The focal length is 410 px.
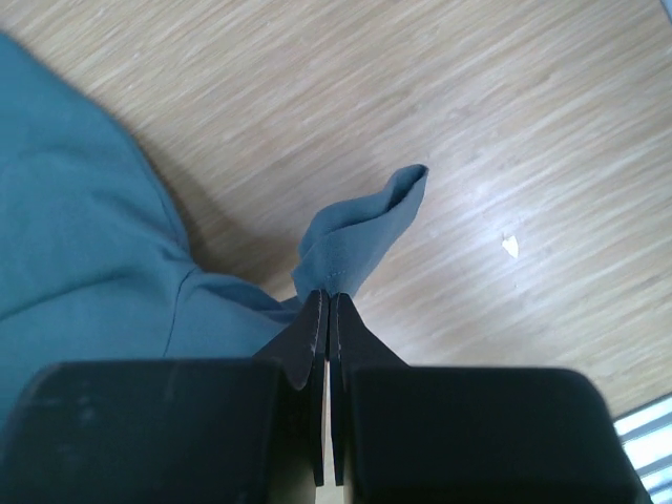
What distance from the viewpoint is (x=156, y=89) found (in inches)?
12.22

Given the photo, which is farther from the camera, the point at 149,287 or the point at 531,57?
the point at 149,287

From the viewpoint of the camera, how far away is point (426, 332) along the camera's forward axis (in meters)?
0.313

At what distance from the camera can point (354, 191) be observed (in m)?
0.305

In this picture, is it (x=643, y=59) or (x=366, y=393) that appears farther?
(x=643, y=59)

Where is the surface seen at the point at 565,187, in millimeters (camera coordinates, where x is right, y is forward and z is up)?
(162, 291, 46)

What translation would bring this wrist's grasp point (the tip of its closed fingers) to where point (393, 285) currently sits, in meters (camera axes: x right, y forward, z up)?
(0.045, 0.161, -0.007)

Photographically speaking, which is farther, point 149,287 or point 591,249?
point 149,287

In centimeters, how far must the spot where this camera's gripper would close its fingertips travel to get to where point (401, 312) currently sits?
17.4

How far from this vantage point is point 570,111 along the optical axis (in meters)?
0.284

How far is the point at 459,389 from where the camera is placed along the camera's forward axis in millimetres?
34

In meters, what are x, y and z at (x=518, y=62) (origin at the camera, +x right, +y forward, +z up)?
(0.126, 0.284, 0.132)

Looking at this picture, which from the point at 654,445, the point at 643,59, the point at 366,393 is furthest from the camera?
the point at 654,445

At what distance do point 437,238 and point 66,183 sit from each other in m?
0.289

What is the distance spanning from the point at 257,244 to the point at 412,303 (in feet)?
0.414

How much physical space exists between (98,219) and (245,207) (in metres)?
0.116

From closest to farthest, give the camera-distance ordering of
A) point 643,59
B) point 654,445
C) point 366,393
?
point 366,393 → point 643,59 → point 654,445

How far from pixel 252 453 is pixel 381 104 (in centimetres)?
29.2

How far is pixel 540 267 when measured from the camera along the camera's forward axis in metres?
0.299

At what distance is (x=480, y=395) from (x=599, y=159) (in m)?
0.316

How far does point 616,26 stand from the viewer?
0.904 ft

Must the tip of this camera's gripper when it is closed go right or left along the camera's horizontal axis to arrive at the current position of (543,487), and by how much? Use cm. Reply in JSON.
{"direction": "right", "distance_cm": 1.8}

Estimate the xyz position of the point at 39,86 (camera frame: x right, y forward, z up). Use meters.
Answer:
(-0.231, 0.315, 0.128)

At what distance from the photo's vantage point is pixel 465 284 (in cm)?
30.5

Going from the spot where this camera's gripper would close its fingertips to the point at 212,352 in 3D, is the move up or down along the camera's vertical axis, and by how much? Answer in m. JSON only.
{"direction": "down", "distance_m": 0.056}

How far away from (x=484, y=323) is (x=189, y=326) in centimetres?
22.2

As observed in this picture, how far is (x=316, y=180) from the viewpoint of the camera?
30.7 cm
